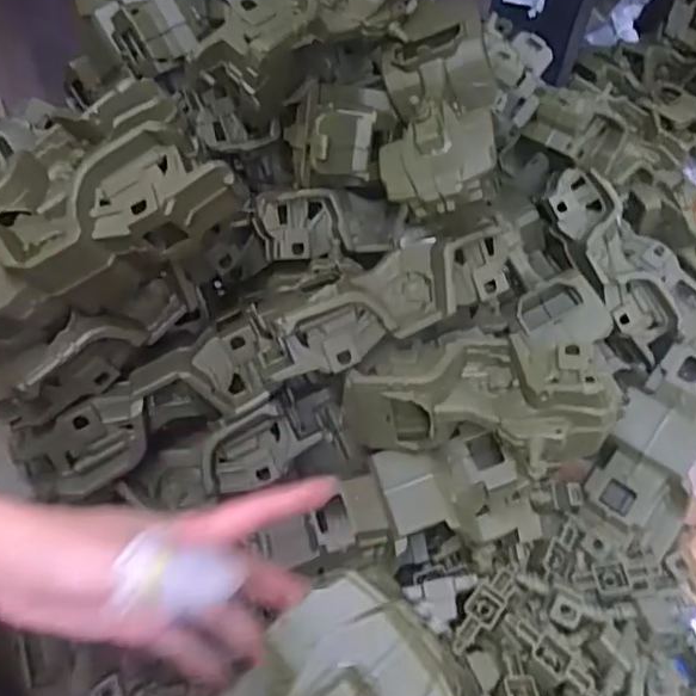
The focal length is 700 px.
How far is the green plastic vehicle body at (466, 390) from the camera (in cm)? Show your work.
Endpoints: (344, 378), (616, 422)
Real size ~ 18.5 cm
Size in pixels = sqrt((616 - 344)**2 + (422 - 378)**2) = 276 px
Distance = focal length * real size / size in pixels = 700 * 18.5 / 276 = 46.9 cm
